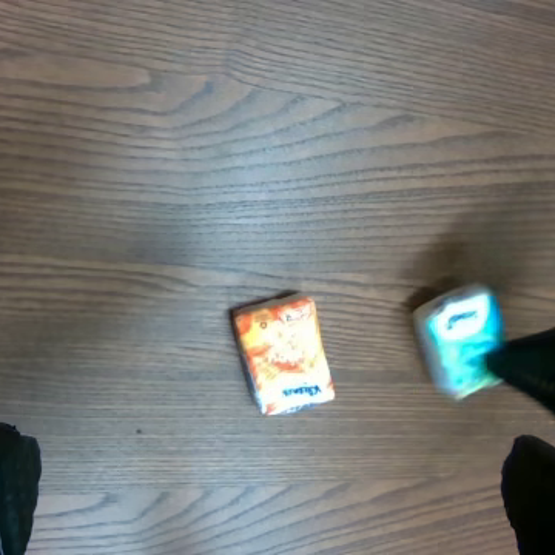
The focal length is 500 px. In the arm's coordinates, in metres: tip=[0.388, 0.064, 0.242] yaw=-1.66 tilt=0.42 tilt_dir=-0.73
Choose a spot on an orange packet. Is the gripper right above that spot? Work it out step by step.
Orange packet: at (276, 324)
Spot straight below the gripper: (170, 283)
Gap right in the picture ≈ 0.065 m
Gap up in the picture ≈ -0.024 m
Picture right, in the arm's axes = (cos(yaw), sin(yaw)) = (cos(-1.66), sin(-1.66)) = (-0.089, -0.996)
Picture up, in the arm's axes = (-sin(yaw), cos(yaw)) = (0.996, -0.089)
Move = gap right · picture right + gap up · picture up = 0.065 · (-0.089, -0.996) + (-0.024) · (0.996, -0.089) = (-0.030, -0.063) m
New position = tip + move = (0.388, 0.064) + (-0.030, -0.063) = (0.358, 0.001) m
Distance to move = √((-0.030)² + (-0.063)²) = 0.070 m
Lined up (within 0.02 m)? 0.070 ≥ 0.02, so no
